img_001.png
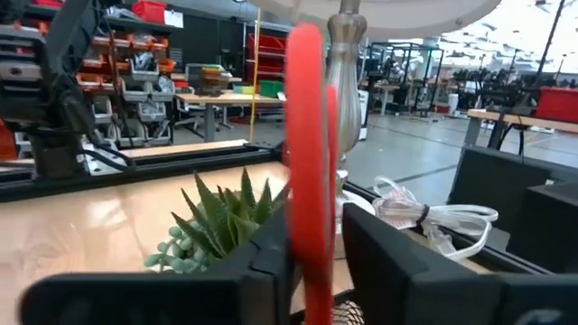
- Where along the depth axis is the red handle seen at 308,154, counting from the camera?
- 6.9 cm.
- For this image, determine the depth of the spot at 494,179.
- 197.0 cm.
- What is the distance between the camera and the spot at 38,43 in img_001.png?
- 34.2 cm.
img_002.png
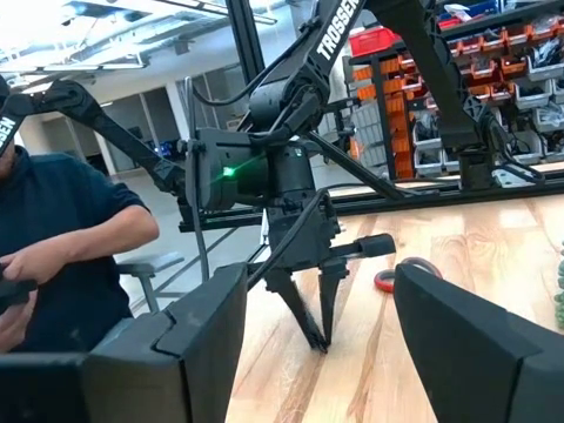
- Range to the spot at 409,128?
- 240.0 cm.
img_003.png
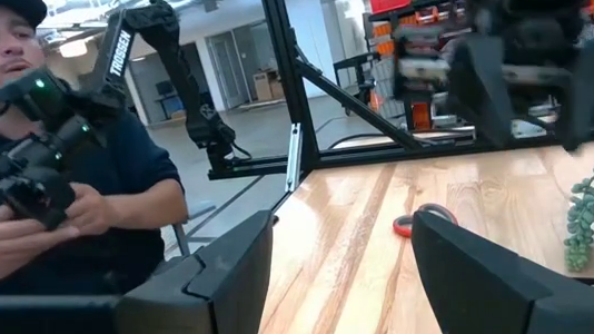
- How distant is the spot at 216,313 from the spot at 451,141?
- 69.0 cm.
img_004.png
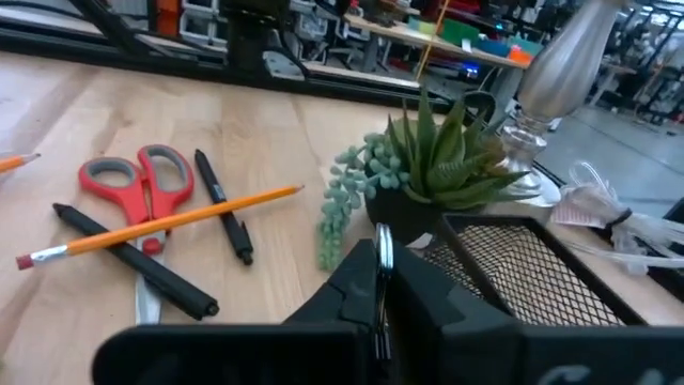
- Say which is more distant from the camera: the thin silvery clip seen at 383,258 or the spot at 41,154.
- The spot at 41,154.
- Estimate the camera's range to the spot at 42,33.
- 41.4 cm.
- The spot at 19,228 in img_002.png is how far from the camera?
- 61.7 cm.
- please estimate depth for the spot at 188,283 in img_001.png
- 3.3 cm.
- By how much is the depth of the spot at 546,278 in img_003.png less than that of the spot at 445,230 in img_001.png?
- 28.8 cm.
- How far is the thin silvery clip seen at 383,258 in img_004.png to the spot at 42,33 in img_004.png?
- 53.8 cm.
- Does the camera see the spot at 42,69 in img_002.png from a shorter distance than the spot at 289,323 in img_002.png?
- No.
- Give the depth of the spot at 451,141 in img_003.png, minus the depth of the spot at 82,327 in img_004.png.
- 50.7 cm.
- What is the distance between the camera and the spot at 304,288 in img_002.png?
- 50.2 cm.
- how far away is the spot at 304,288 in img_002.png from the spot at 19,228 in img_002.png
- 48.2 cm.
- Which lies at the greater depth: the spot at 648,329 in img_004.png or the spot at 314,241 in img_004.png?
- The spot at 314,241 in img_004.png.
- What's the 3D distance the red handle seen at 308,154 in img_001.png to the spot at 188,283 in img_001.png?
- 4.3 cm.
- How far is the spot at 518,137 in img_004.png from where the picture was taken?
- 34.7 cm.
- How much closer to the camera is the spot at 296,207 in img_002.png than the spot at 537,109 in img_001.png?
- 146.4 cm.
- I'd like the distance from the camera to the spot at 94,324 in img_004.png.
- 17.0 cm.
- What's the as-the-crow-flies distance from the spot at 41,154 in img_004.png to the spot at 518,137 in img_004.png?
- 42.1 cm.
